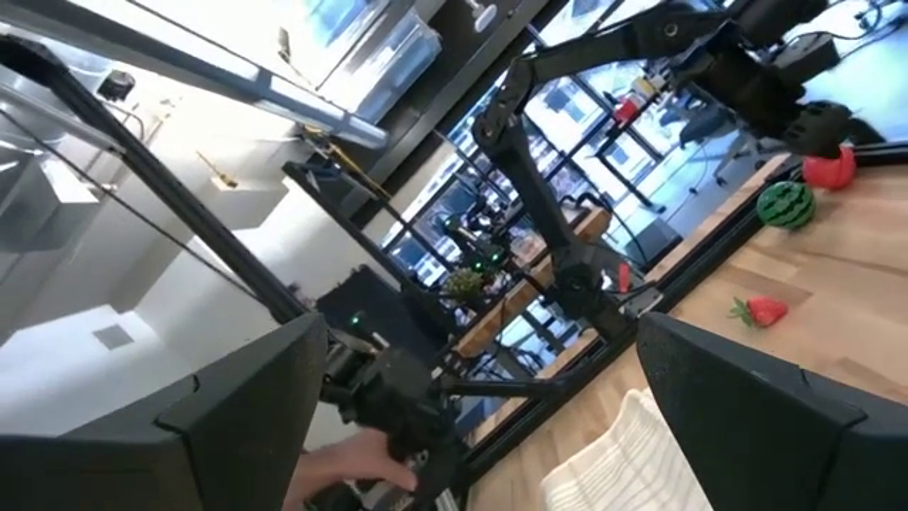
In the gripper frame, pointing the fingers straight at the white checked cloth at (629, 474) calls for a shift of 164 mm right and 309 mm down.
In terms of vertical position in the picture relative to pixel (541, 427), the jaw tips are further up.
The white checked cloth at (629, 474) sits 431 mm from the gripper's fingertips.
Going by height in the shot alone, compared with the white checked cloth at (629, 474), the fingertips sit higher.
